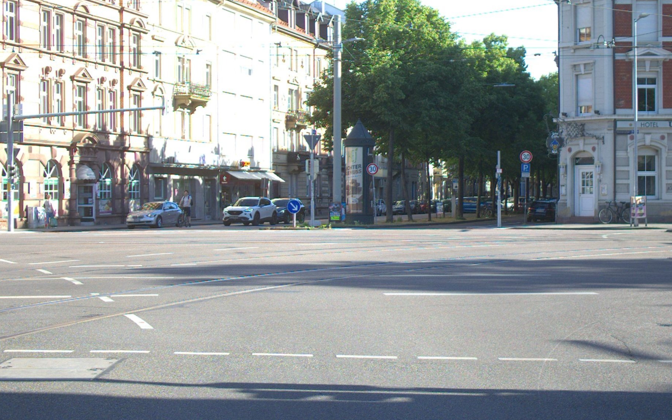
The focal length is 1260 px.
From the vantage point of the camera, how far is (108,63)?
70.7 m

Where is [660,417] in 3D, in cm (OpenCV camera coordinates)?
(216, 137, 841)

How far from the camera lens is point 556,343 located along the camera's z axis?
1225cm

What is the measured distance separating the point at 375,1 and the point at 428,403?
63198 millimetres

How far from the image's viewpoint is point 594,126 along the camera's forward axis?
58.6m

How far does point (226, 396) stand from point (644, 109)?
51.1m

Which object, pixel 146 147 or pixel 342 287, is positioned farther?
pixel 146 147

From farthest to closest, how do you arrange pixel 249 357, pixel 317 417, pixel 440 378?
pixel 249 357 → pixel 440 378 → pixel 317 417

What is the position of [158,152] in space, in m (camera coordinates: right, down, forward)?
(-10.76, -3.47, 76.50)

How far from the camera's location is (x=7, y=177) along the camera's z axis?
60207 millimetres

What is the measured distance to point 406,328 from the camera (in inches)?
519

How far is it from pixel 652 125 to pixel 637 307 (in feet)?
142

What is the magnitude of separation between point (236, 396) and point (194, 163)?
232ft

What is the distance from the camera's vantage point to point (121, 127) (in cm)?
7208

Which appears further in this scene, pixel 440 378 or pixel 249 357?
pixel 249 357

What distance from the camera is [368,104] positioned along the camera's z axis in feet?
225

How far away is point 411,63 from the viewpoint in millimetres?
68528

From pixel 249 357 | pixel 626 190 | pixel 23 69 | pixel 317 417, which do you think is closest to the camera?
pixel 317 417

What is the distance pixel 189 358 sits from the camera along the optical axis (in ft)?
35.0

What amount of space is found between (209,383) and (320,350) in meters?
1.96

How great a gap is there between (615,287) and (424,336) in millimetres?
6796

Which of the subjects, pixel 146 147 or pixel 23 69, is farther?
pixel 146 147

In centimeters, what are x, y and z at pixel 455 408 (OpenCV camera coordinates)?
(80, 133, 853)
